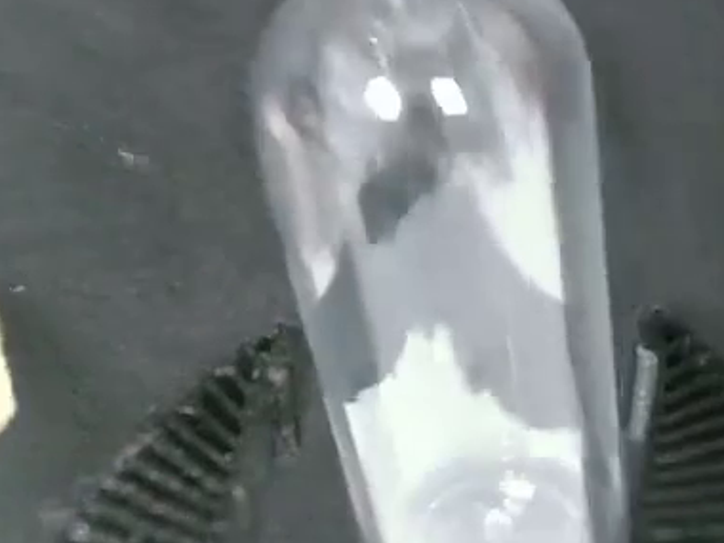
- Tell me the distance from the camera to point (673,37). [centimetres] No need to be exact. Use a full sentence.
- The distance from the camera to point (673,37) is 12 cm.
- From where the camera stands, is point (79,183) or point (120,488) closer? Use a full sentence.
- The nearer to the camera, of point (79,183) and point (120,488), is point (120,488).
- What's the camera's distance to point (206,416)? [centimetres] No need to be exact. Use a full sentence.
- The depth of point (206,416) is 11 cm.
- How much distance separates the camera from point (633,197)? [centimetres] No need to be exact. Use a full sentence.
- The distance between the camera and point (633,197) comes out to 13 cm.
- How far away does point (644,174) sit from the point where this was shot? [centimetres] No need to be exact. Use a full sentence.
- Point (644,174) lies at roughly 13 cm from the camera.
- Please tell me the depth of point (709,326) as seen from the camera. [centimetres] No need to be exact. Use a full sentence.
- The scene depth at point (709,326) is 14 cm.
